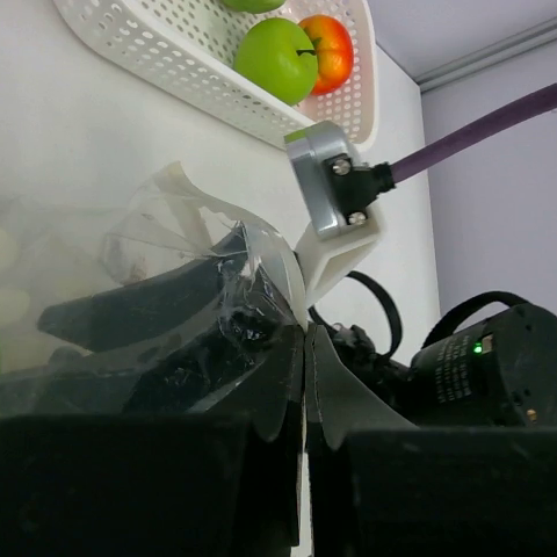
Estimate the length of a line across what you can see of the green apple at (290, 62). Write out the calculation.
Actual size: about 7.8 cm
Endpoints: (246, 35), (316, 79)
Size in pixels = sqrt((316 - 246)^2 + (79 - 35)^2) = 83 px
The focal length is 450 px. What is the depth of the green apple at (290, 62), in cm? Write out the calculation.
Depth = focal length * actual size / size in pixels = 450 * 7.8 / 83 = 42.3 cm
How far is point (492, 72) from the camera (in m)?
0.82
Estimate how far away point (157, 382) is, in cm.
16.2
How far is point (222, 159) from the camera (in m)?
0.43
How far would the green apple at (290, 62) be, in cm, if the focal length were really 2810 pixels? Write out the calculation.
Depth = focal length * actual size / size in pixels = 2810 * 7.8 / 83 = 264.1 cm
